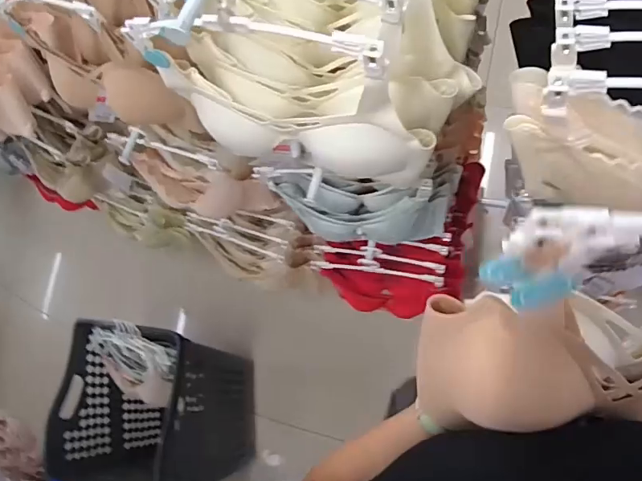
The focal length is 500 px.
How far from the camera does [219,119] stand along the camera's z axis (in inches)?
22.01

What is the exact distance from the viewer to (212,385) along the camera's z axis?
124.8 cm

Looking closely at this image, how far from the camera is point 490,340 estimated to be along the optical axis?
0.285 m

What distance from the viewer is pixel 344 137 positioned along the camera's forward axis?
0.522 meters

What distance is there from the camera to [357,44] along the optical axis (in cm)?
34.6

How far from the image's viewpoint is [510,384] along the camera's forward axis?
11.46 inches

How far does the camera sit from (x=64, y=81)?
652 millimetres

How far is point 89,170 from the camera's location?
963mm
